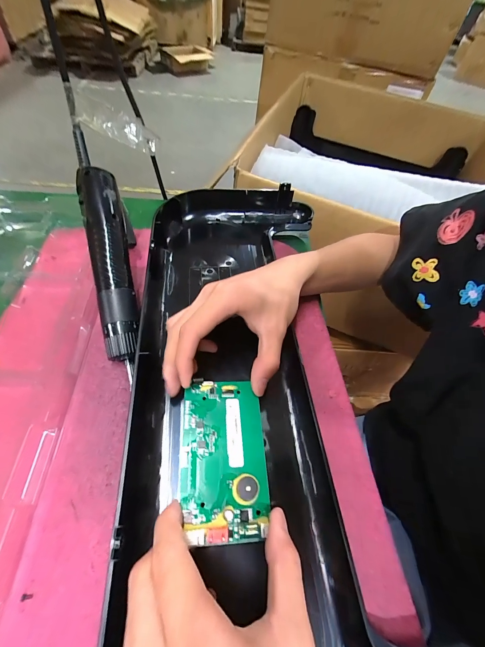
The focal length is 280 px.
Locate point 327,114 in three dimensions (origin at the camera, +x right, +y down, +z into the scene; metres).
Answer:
(0.261, -0.641, 0.849)

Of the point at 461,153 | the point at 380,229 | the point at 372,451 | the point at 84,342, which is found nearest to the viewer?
the point at 84,342

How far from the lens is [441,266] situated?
0.290 m

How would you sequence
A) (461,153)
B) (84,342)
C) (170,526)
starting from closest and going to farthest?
(170,526) → (84,342) → (461,153)

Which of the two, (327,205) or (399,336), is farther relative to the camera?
(399,336)

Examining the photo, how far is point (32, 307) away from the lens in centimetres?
29.3

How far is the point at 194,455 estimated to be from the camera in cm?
19.8

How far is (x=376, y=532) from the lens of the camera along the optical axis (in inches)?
8.01

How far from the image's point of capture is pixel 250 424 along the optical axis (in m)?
0.218

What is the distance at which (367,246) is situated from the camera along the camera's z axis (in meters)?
0.351

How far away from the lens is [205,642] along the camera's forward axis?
0.106m

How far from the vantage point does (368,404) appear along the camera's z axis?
33.06 inches

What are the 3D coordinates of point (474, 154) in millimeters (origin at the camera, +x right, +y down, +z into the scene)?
(602, -438, 719)

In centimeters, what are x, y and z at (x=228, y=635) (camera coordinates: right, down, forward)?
(-0.6, 12.5, 11.1)

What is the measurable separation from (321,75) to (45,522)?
1.072 m

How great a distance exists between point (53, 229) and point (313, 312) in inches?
13.86

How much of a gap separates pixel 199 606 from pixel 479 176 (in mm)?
1054

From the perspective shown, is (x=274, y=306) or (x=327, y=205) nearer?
(x=274, y=306)

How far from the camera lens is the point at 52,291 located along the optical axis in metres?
0.306

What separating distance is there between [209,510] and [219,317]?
0.132 meters

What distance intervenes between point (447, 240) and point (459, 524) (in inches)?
10.99

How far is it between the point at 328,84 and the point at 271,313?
87.5 cm

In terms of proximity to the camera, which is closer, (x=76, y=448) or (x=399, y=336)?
(x=76, y=448)
